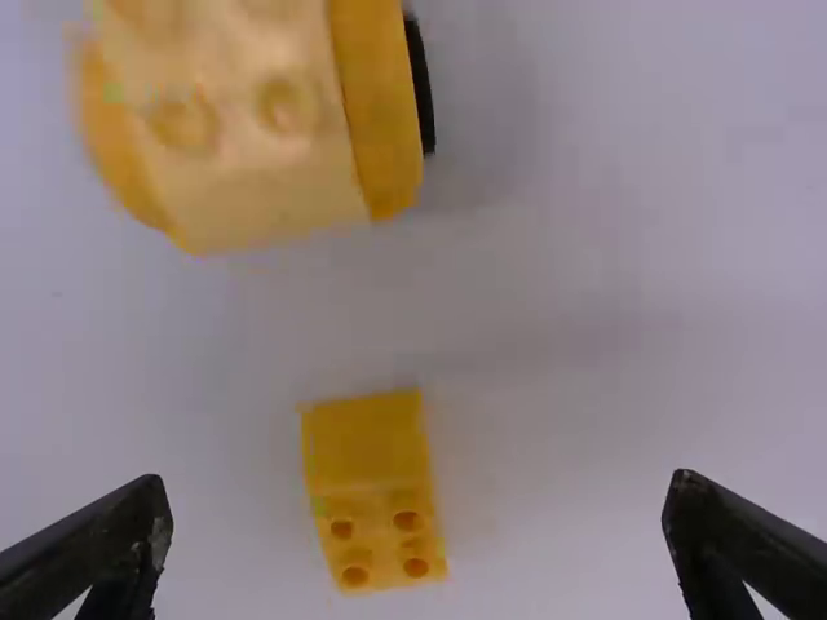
Question: Which side would I find the yellow block at pixel x=375, y=491 on relative to my fingers, left or right? Tell me briefly.
Answer: My answer: left.

Question: How far in front of the end effector tip, along its axis, is the yellow block at pixel x=375, y=491 in inches? Tell me briefly.
Answer: 0.8 inches.

